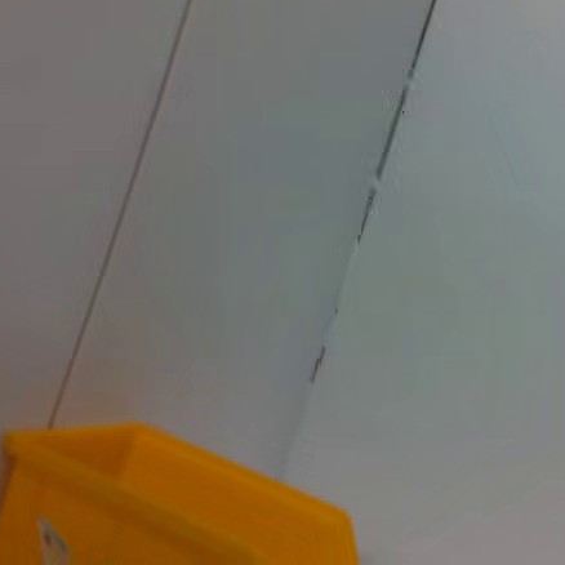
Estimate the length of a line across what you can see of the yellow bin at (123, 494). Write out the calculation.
Actual size: about 19.3 cm
Edge pixels: (5, 494), (305, 494)
Size in the image = 305 - 5 = 300 px
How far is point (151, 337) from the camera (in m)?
0.579
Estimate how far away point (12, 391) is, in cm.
47.2
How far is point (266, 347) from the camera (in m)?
0.744
